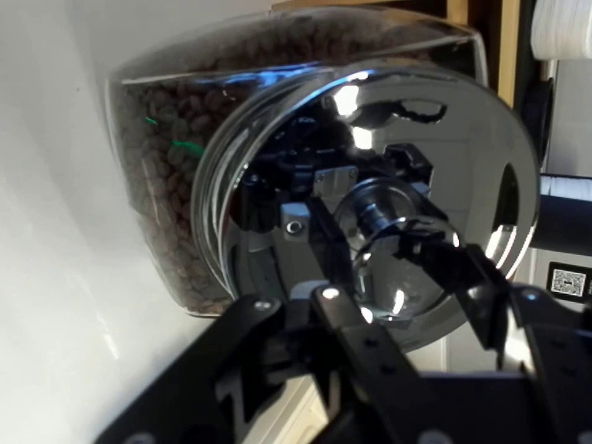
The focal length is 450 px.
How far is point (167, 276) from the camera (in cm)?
23.7
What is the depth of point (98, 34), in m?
0.25
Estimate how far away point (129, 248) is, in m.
0.29
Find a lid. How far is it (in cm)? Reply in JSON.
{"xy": [398, 116], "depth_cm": 17.4}
